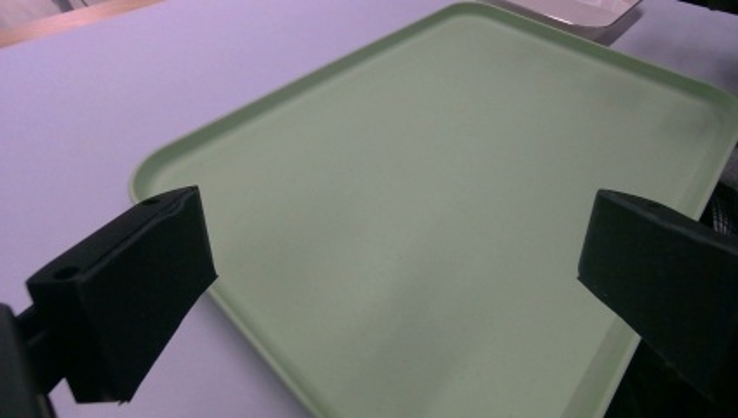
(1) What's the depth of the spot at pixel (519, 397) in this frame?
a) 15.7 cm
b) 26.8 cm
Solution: a
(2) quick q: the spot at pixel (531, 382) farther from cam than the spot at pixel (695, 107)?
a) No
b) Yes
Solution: a
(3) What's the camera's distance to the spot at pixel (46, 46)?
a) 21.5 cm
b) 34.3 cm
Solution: b
